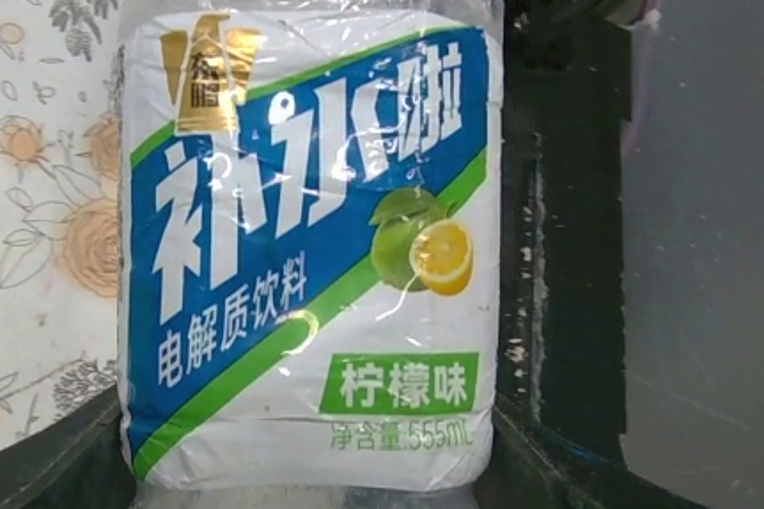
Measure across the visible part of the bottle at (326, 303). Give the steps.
Physical size ~ 5.7 cm
Opposite edges: (123, 303), (497, 303)
Apparent size = 497 - 123 = 374 px
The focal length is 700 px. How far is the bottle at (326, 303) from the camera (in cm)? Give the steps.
Depth = focal length * physical size / apparent size = 700 * 5.7 / 374 = 10.7 cm
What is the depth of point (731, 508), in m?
0.35
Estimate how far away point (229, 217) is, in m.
0.10
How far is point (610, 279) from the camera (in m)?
0.36
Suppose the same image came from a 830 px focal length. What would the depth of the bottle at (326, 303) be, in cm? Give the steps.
Depth = focal length * physical size / apparent size = 830 * 5.7 / 374 = 12.6 cm
